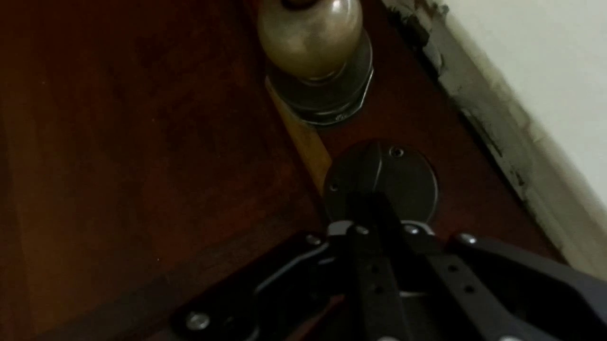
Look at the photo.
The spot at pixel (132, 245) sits 24.9 cm from the camera.
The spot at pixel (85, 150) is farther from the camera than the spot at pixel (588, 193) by 12.8 cm.
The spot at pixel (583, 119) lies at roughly 16.0 cm from the camera.
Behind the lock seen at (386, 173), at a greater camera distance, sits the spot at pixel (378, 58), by 3.3 cm.
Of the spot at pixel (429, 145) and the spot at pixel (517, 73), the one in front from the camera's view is the spot at pixel (517, 73).
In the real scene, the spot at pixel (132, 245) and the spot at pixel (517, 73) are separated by 26.1 cm, point to point.
